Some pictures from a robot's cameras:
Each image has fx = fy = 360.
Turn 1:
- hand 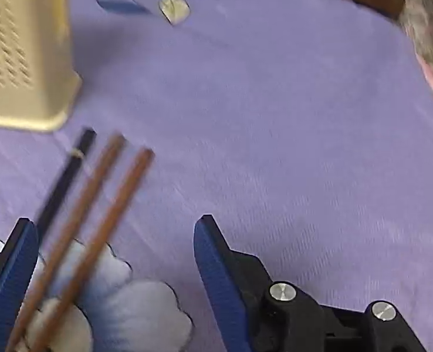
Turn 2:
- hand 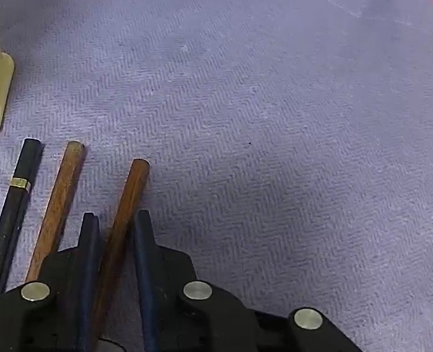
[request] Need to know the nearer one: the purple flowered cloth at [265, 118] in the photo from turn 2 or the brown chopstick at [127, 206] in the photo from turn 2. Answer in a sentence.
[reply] Measured from the camera, the closer of the purple flowered cloth at [265, 118] in the photo from turn 2 and the brown chopstick at [127, 206] in the photo from turn 2 is the brown chopstick.
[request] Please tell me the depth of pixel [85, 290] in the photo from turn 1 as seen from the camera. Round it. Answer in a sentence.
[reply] The depth at pixel [85, 290] in the photo from turn 1 is 15cm.
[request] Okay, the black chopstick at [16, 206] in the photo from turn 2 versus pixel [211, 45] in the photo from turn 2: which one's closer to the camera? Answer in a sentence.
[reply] Of the black chopstick at [16, 206] in the photo from turn 2 and pixel [211, 45] in the photo from turn 2, the shallower in depth is the black chopstick at [16, 206] in the photo from turn 2.
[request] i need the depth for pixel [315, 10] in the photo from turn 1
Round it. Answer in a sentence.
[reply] In camera coordinates, pixel [315, 10] in the photo from turn 1 has a depth of 36cm.
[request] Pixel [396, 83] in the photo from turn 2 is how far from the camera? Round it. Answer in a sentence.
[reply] The depth at pixel [396, 83] in the photo from turn 2 is 18cm.
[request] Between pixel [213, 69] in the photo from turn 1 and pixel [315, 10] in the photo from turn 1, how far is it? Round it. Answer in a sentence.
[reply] The vector from pixel [315, 10] in the photo from turn 1 to pixel [213, 69] in the photo from turn 1 has a length of 18cm.
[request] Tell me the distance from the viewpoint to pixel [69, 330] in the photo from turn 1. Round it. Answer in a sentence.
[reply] Measured from the camera, pixel [69, 330] in the photo from turn 1 is 14cm away.
